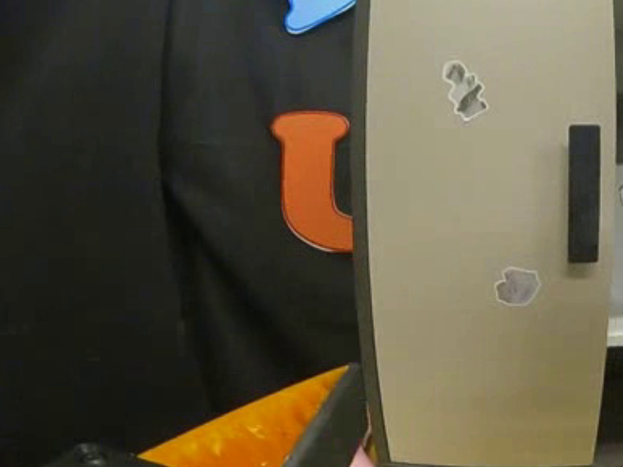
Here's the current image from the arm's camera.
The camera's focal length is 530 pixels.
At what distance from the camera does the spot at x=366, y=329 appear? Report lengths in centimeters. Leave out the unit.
58
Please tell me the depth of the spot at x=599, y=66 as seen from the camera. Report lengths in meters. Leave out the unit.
0.41
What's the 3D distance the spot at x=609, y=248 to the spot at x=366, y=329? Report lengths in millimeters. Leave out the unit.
285
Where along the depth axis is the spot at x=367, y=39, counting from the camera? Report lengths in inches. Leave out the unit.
19
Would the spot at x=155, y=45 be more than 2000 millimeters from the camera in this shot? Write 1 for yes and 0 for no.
0
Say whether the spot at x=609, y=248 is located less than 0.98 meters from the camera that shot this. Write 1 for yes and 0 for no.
1
